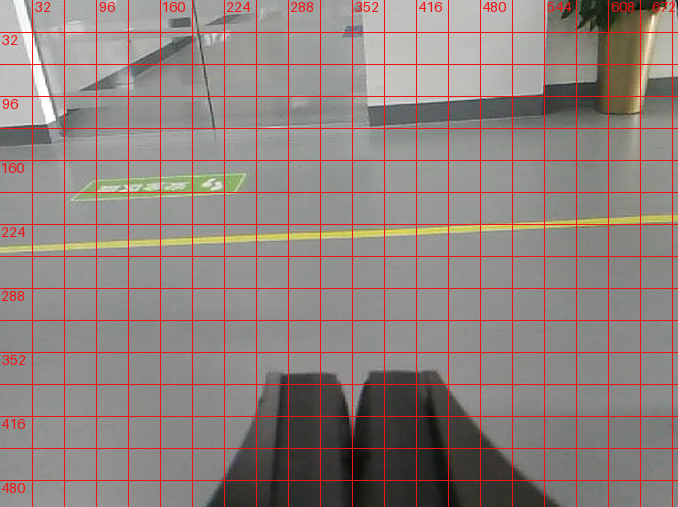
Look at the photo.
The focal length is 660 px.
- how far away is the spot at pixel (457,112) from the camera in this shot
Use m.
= 3.52
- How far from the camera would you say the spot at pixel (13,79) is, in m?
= 3.56
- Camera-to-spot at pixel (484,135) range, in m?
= 3.22
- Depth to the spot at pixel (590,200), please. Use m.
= 2.41
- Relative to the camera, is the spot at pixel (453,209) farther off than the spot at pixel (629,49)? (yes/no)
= no
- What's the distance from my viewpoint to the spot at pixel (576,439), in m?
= 1.35
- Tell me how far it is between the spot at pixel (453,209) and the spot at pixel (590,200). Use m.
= 0.50
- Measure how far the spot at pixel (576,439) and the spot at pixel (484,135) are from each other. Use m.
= 2.12
